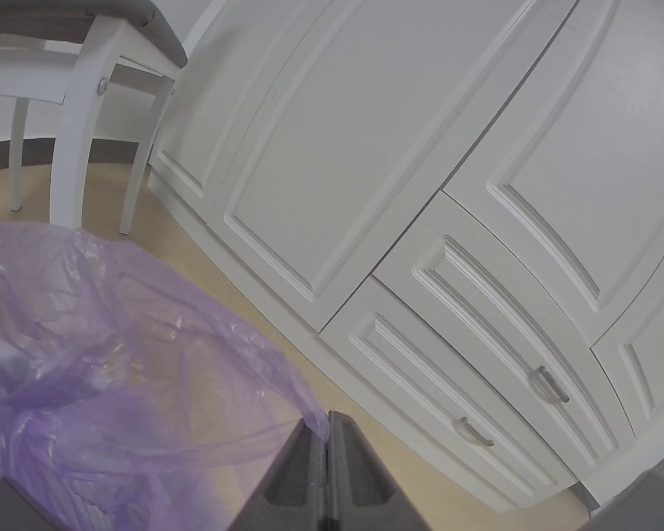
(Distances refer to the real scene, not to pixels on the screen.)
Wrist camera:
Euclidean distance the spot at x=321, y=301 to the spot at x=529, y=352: 15.9 inches
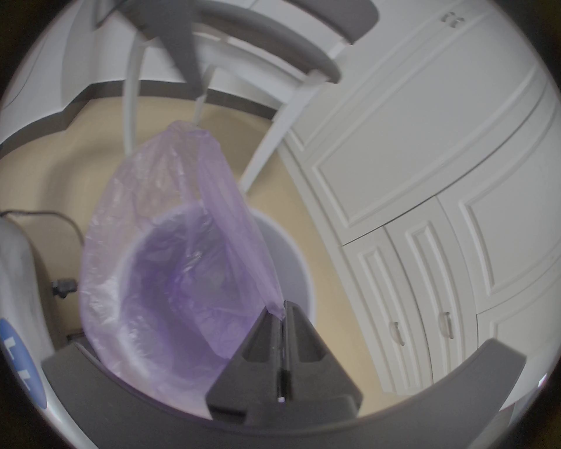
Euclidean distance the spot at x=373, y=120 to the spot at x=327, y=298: 25.5 inches
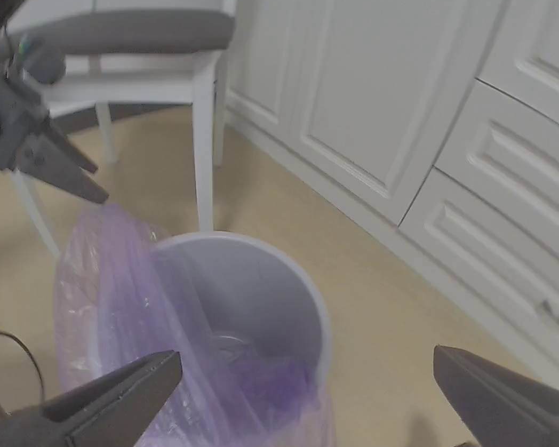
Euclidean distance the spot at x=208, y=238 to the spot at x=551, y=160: 20.7 inches
